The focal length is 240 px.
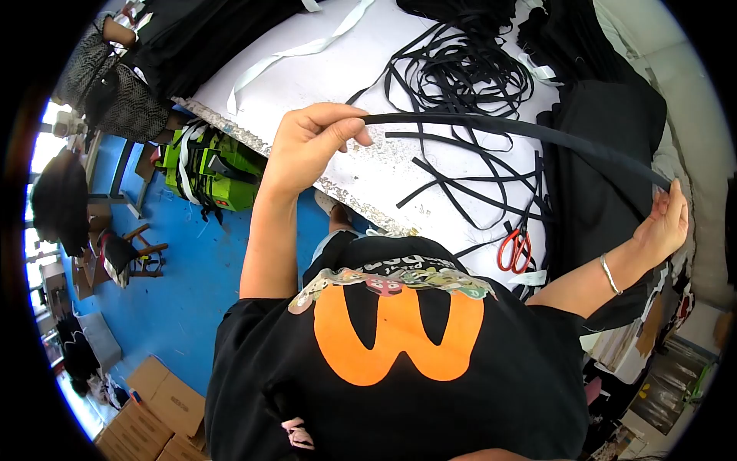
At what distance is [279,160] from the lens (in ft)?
0.66

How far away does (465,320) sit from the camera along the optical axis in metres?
0.19

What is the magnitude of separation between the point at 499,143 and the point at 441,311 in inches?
18.47

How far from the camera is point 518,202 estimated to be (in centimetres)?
50.9

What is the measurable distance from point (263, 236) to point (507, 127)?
273 mm

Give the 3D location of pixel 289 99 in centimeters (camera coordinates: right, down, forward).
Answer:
(-21.9, -29.8, 44.3)

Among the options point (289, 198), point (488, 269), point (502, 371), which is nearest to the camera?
point (502, 371)

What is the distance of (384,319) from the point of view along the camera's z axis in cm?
18.4

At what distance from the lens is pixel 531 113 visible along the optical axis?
0.49m

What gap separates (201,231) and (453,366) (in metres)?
1.69

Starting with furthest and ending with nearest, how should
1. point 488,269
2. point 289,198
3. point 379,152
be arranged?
point 488,269 > point 379,152 > point 289,198

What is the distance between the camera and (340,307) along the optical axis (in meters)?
0.19

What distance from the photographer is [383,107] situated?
1.511 ft

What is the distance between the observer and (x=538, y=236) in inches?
20.89

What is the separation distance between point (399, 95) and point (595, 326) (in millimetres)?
742

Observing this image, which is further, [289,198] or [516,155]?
[516,155]

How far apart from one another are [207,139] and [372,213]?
0.77 metres

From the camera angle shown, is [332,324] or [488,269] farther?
[488,269]

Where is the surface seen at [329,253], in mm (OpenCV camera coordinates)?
(-88, 35, 360)

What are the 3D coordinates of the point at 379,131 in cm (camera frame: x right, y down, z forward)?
(-1.4, -21.1, 46.6)

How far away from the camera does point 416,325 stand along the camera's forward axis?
18.5 centimetres

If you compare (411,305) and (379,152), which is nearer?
(411,305)

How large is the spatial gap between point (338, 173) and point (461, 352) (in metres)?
0.40
